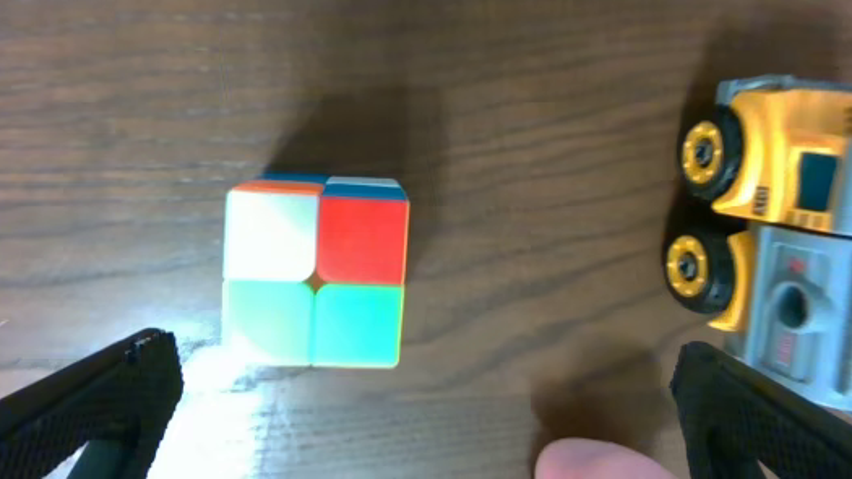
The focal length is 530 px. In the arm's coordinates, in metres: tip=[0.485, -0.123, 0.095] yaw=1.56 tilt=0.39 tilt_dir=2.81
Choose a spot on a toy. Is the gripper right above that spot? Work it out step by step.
Toy: pixel (317, 228)
Where the gripper would land: (397, 295)
Error right in the image ≈ -0.022 m
Error up in the image ≈ 0.020 m
Image right, in the arm's axes = (cos(yaw), sin(yaw)) = (cos(1.56), sin(1.56)) = (0.011, 1.000)
Image up, in the arm's axes = (-sin(yaw), cos(yaw)) = (-1.000, 0.011)
Move = error right × image right + error up × image up = -0.022 × (0.011, 1.000) + 0.020 × (-1.000, 0.011) = (-0.020, -0.022) m
Goal = tip + move = (0.485, -0.123) + (-0.020, -0.022) = (0.465, -0.145) m
Length of the move = √((-0.020)² + (-0.022)²) = 0.030 m
Lined up (within 0.02 m)? 0.030 ≥ 0.02, so no
